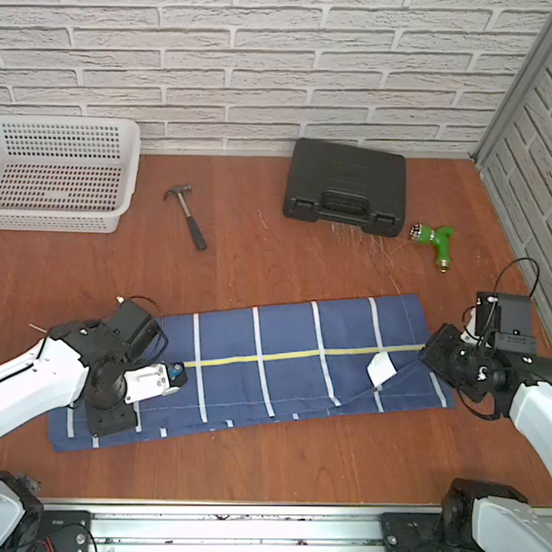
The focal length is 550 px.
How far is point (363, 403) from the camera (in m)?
0.865
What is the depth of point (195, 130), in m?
1.221
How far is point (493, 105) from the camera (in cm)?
116.5
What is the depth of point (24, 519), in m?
0.649
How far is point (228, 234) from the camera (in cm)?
109.8
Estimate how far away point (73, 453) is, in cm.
83.3
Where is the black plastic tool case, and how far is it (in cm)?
(365, 187), 110.1 cm
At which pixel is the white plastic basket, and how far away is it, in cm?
(16, 172), 119.0 cm
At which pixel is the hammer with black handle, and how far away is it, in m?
(180, 191), 1.150 m
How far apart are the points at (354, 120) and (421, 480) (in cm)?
71.4
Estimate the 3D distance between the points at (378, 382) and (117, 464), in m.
0.419
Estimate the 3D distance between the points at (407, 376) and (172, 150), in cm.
68.2
